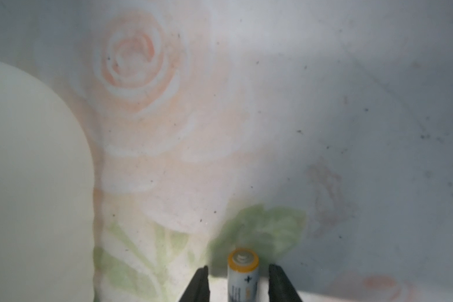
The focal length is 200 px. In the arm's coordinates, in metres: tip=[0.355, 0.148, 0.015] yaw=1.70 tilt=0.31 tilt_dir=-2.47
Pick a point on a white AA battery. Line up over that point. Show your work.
White AA battery: pixel (241, 259)
Where the gripper would land: (233, 273)
Offset right in the picture: about 0.004 m
Offset up in the picture: about 0.010 m
Picture right, in the arm's axes = (cos(yaw), sin(yaw)) = (cos(1.70), sin(1.70)) = (-0.129, 0.992)
Picture up, in the arm's axes = (-sin(yaw), cos(yaw)) = (-0.992, -0.129)
Move = offset right * picture right + offset up * picture up = 0.004 * (-0.129, 0.992) + 0.010 * (-0.992, -0.129) = (-0.010, 0.003) m
Target = tip + move = (0.355, 0.148) + (-0.010, 0.003) = (0.345, 0.151) m
Length of the move = sqrt((-0.010)^2 + 0.003^2) = 0.010 m
Lined up before moving (within 0.02 m)? 0.010 < 0.02, so yes
